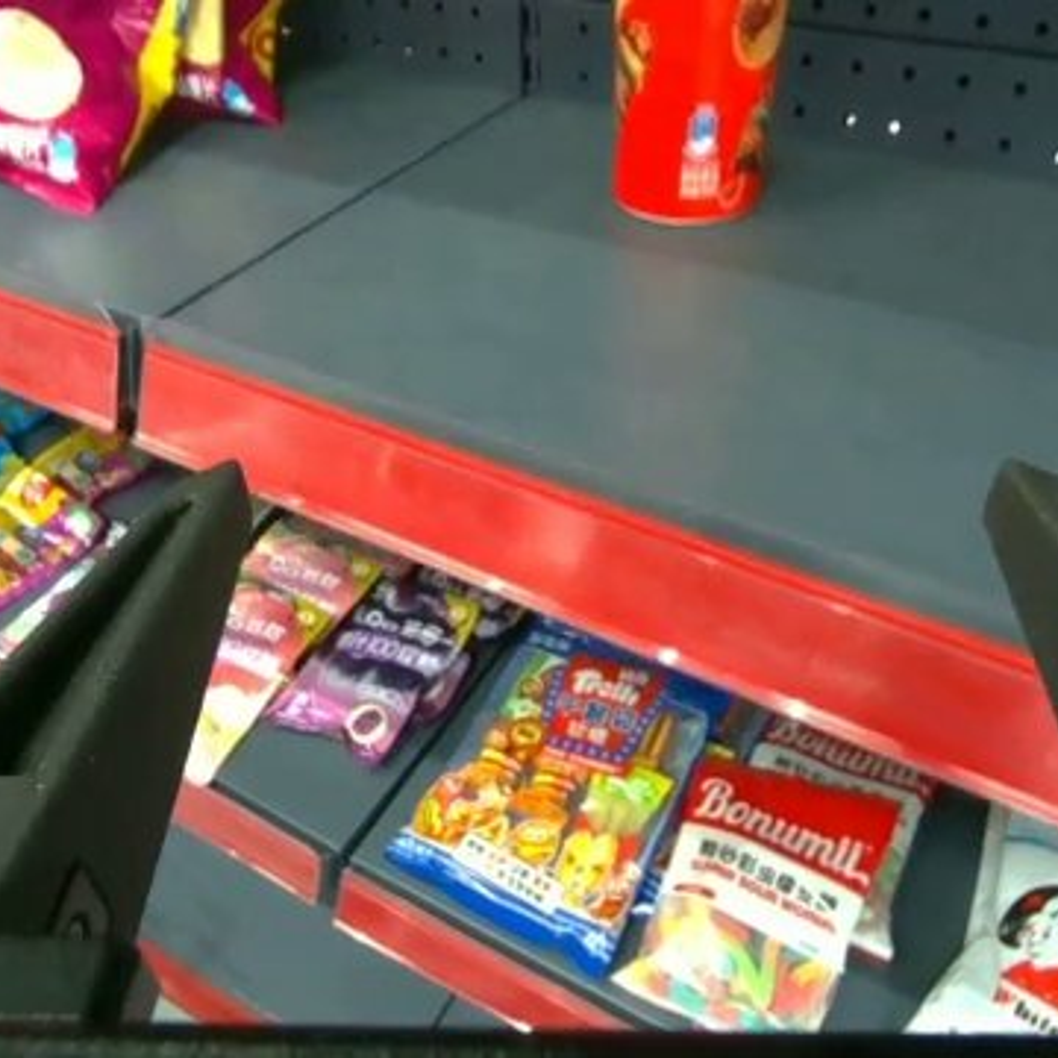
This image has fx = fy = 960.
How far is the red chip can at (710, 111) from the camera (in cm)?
39.2
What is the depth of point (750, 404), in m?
0.32
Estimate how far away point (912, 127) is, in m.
0.46
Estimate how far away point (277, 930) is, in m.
1.05
